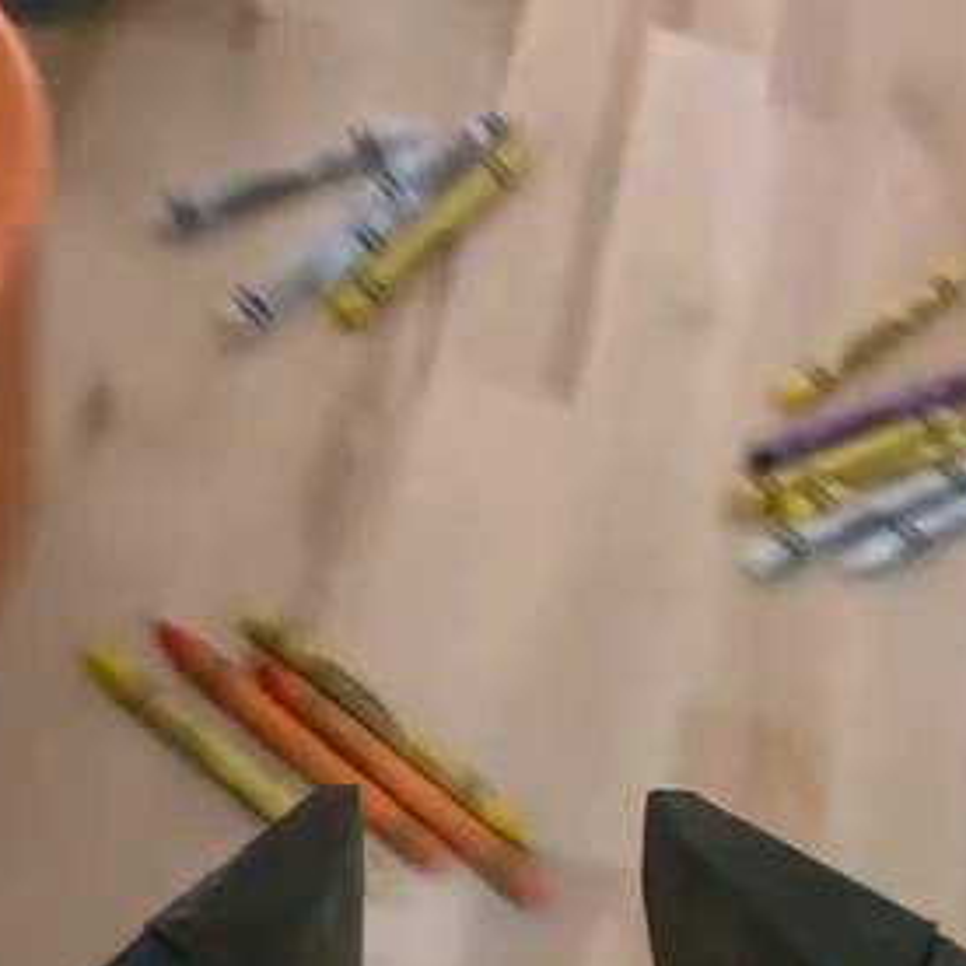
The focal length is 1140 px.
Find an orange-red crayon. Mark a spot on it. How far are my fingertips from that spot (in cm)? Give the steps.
Where the fingertips would meet: at (510, 838), depth ≈ 11.0 cm
Orange-red crayon: at (204, 666), depth ≈ 28.1 cm
Ahead = object depth - fingertip depth = 28.1 - 11.0 = 17.1 cm
Right of the fingertips ≈ -6.0 cm
Down from the fingertips ≈ -1.3 cm
Total distance = sqrt(ahead^2 + right^2 + down^2) = sqrt(17.1^2 + (-6.0)^2 + (-1.3)^2) = 18.2 cm
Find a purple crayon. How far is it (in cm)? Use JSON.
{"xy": [950, 390], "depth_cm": 34.4}
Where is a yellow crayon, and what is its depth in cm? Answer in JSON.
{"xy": [904, 316], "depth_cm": 35.1}
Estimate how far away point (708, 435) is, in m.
0.33
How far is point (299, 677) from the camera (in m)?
0.28
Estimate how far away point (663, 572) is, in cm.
31.4
